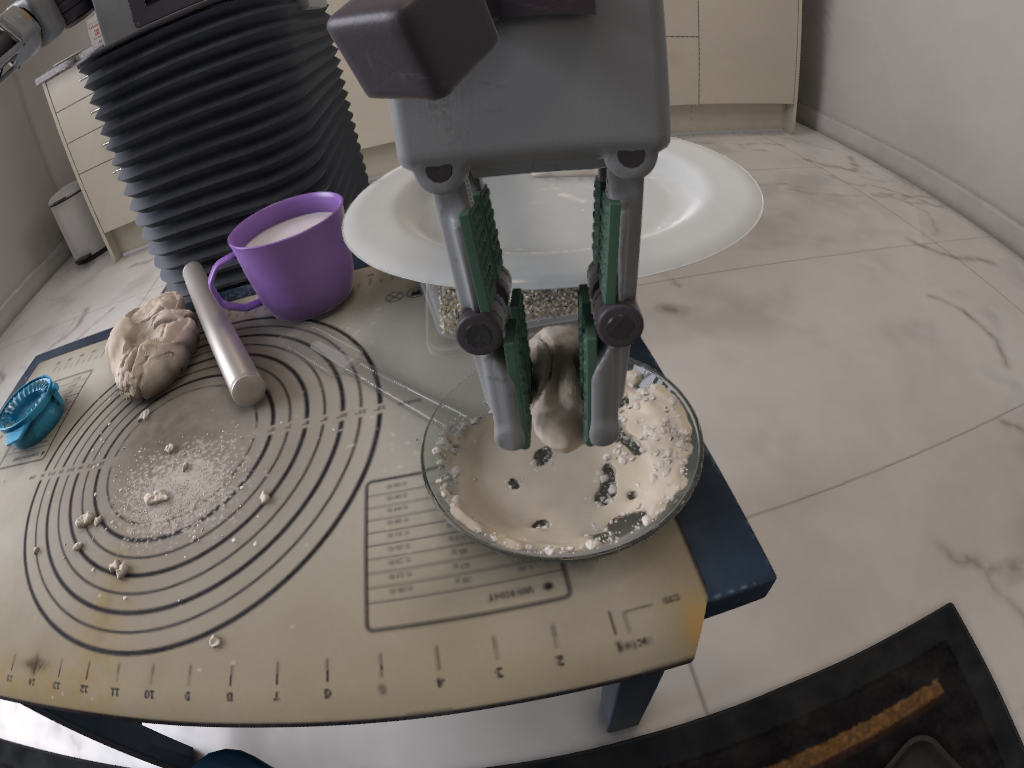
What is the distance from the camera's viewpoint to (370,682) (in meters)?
0.20

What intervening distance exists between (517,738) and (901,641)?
0.50 metres

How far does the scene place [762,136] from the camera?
1.99 meters

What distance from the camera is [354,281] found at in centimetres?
45.5

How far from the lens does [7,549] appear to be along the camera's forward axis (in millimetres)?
256

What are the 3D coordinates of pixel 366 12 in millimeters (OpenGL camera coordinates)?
(-27, 68, -79)

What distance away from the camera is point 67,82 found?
4.303 feet

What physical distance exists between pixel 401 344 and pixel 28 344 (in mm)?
2083

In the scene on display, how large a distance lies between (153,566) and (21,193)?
9.448 ft

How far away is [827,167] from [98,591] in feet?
7.46

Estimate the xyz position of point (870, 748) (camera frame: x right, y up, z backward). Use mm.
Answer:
(415, -422, -415)

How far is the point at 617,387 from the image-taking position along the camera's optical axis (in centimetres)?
18.4

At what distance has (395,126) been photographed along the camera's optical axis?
0.457ft

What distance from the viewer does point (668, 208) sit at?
0.34 meters

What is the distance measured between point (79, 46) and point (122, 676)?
116.63 inches

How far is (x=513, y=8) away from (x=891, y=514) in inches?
32.90

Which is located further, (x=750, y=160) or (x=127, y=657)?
(x=750, y=160)

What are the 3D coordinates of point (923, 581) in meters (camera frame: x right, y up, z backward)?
(0.578, -0.277, -0.556)

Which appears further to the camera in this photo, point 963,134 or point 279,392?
point 963,134

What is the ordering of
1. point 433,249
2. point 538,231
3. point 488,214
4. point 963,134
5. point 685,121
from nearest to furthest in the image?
point 488,214, point 433,249, point 538,231, point 963,134, point 685,121

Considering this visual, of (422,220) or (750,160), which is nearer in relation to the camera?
(422,220)

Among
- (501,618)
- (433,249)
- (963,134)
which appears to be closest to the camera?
(501,618)

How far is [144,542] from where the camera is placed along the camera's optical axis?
260mm
